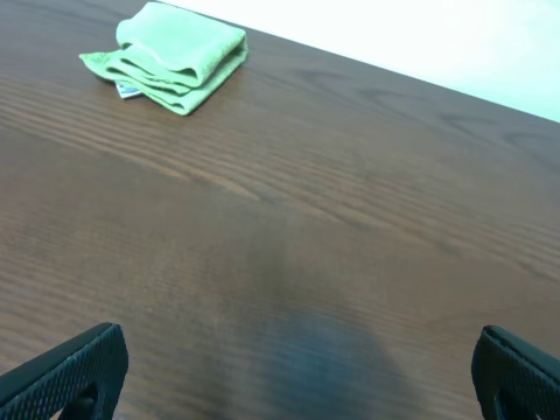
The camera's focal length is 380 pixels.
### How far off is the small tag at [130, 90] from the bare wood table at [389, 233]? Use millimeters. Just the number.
280

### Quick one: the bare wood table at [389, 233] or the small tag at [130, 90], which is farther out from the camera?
small tag

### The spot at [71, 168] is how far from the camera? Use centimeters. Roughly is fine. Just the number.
30

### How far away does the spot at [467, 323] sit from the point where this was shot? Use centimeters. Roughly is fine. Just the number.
27

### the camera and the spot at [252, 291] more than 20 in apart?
No.

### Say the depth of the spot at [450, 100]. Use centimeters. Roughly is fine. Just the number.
54

